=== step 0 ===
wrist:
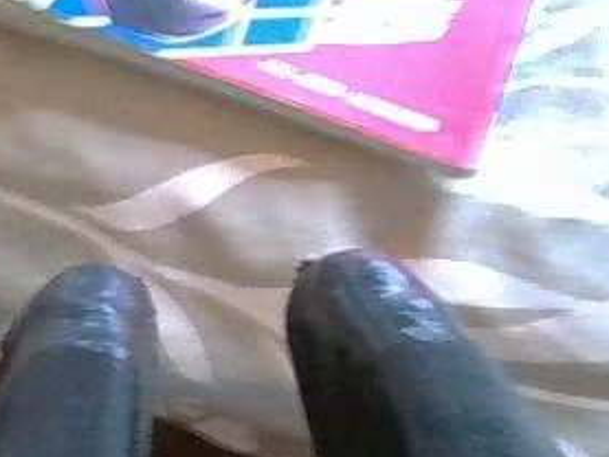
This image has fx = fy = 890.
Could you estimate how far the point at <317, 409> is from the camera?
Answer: 0.088 m.
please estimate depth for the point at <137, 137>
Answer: 0.268 m.
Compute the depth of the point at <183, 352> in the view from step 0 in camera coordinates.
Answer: 0.274 m.
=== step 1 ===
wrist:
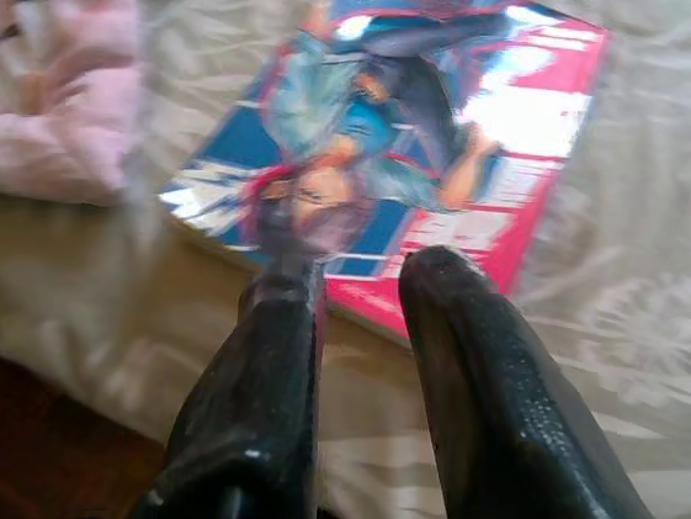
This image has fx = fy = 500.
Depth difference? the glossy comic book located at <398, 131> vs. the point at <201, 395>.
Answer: 0.173 m.
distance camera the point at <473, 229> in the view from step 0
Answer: 0.285 m.
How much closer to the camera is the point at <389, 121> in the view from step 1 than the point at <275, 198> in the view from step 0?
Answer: 0.040 m.
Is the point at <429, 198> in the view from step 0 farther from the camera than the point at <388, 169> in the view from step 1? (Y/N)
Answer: Y.
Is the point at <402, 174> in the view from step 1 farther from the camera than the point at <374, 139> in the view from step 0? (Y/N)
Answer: N.
